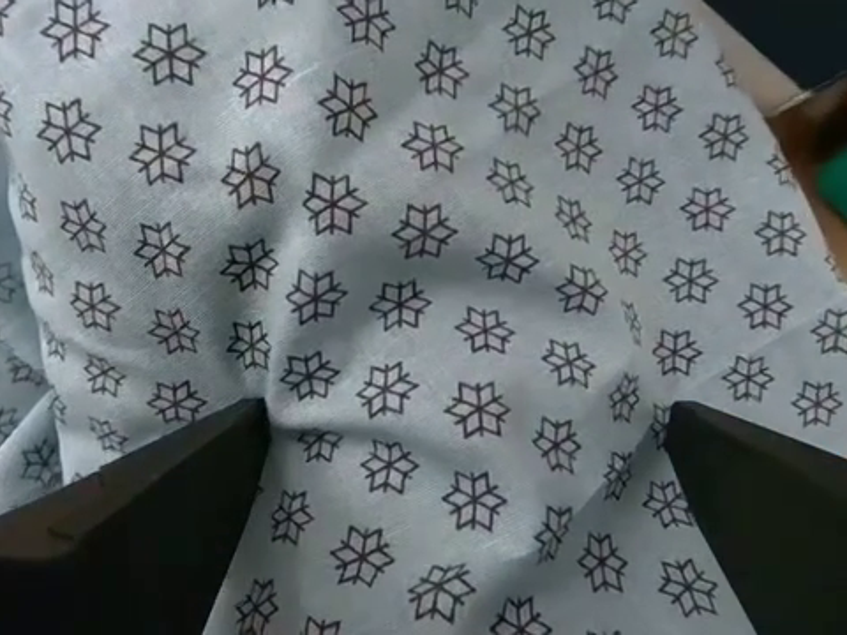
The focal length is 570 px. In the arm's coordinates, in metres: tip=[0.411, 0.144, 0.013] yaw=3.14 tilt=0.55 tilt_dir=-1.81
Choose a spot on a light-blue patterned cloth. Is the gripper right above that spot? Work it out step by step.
Light-blue patterned cloth: pixel (413, 302)
Spot straight below the gripper: (471, 422)
Gap right in the image ≈ -0.012 m
Gap up in the image ≈ 0.022 m
Image right, in the arm's axes = (cos(yaw), sin(yaw)) = (cos(3.14), sin(3.14)) = (-1.000, 0.002)
Image up, in the arm's axes = (-sin(yaw), cos(yaw)) = (-0.002, -1.000)
Move = gap right · image right + gap up · image up = -0.012 · (-1.000, 0.002) + 0.022 · (-0.002, -1.000) = (0.012, -0.022) m
Goal = tip + move = (0.411, 0.144) + (0.012, -0.022) = (0.423, 0.122) m
Length of the move = √(0.012² + (-0.022)²) = 0.025 m
Lined up (within 0.02 m)? 0.025 ≥ 0.02, so no
